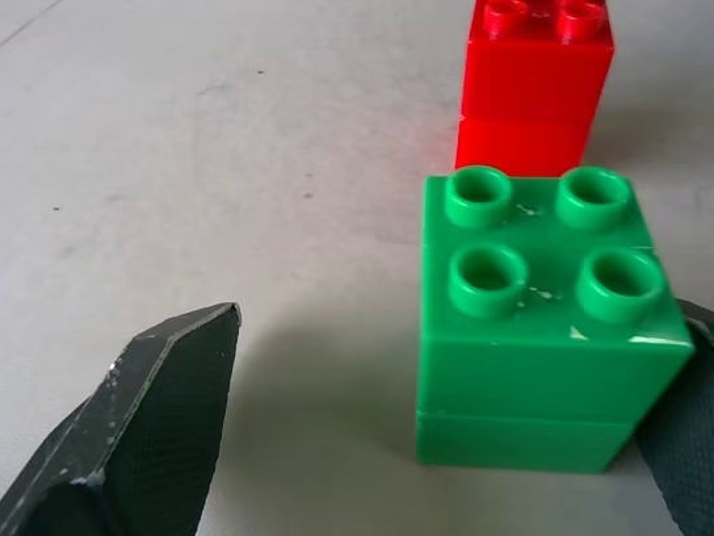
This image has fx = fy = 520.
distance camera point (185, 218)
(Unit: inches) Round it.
5 in
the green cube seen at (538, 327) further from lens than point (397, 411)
no
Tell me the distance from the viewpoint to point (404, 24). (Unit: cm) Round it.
20 cm
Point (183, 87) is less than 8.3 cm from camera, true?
no
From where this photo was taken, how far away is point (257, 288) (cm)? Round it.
11 cm
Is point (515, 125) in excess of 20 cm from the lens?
no
